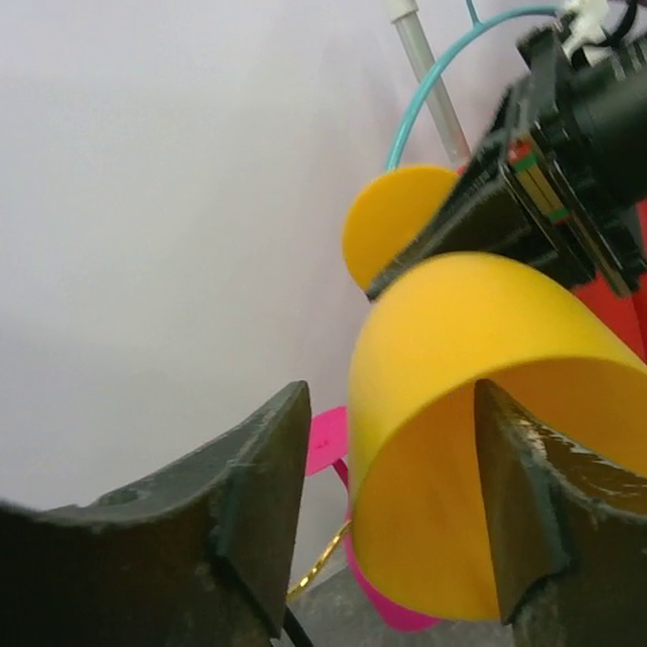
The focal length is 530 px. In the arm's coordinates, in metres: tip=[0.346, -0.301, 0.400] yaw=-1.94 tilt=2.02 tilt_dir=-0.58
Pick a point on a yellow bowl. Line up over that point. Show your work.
Yellow bowl: at (467, 317)
Spot straight below the gripper: (444, 493)
Error right in the image ≈ 0.028 m
Error up in the image ≈ -0.008 m (measured parallel to the ground, though from here the point appears above the landing spot)
Image right, in the arm's axes = (cos(yaw), sin(yaw)) = (cos(-1.94), sin(-1.94)) = (-0.361, -0.933)
Image up, in the arm's axes = (-sin(yaw), cos(yaw)) = (0.933, -0.361)
Move = error right · image right + error up · image up = 0.028 · (-0.361, -0.933) + (-0.008) · (0.933, -0.361) = (-0.018, -0.023) m
Goal = tip + move = (0.346, -0.301) + (-0.018, -0.023) = (0.328, -0.324) m
Distance to move = √((-0.018)² + (-0.023)²) = 0.029 m
Lined up before the move (within 0.02 m)? 0.029 ≥ 0.02, so no
